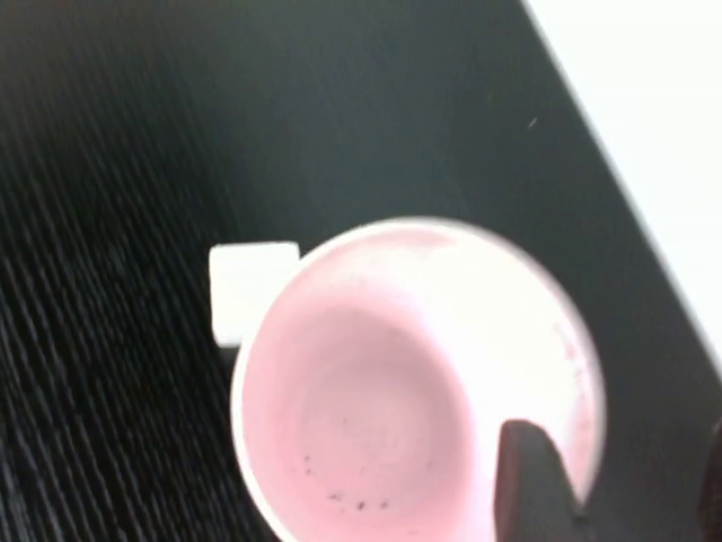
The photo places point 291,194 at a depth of 29.5 centimeters.
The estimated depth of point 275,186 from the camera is 29.5 centimeters.
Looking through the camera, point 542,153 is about 33.0 centimeters away.
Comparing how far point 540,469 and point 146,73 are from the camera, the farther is point 146,73.
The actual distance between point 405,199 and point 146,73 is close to 12.7 centimeters.
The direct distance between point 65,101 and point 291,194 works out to 10.2 centimeters.
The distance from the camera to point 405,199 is 30.7 centimeters.
